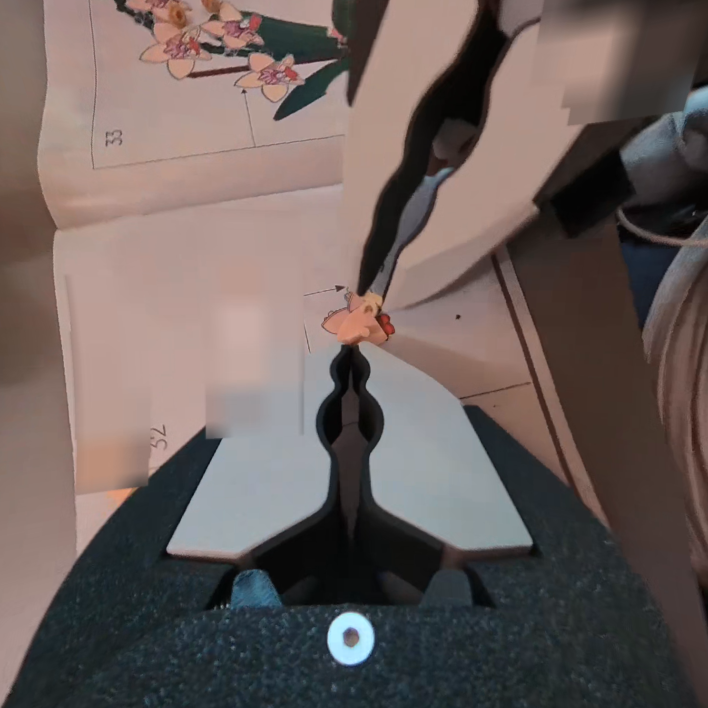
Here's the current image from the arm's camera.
Q1. Depth estimate for the point at [468, 198], please.
A1. 10.9 cm

Q2. How far away does the point at [321, 29] sit from the point where this was shot?
A2. 19.2 cm

Q3. What's the front-to-back distance from the point at [524, 484] to the point at [15, 545], relative to the camera?
A3. 4.8 cm

Q4. Please tell me the depth of the point at [614, 326] as seen from the camera.
A4. 15.6 cm

Q5. How far is the point at [178, 411] located from the point at [321, 29]?
A5. 19.0 cm

Q6. If I'm looking through this camera, how far away is the point at [178, 411]?
A6. 13.7 cm

